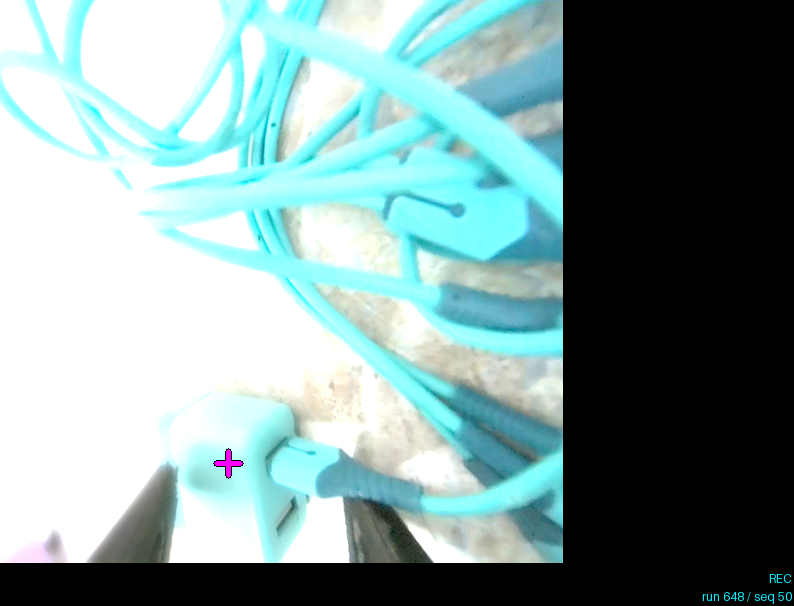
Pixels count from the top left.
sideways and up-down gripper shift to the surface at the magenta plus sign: Left 1 centimeter, up 1 centimeter
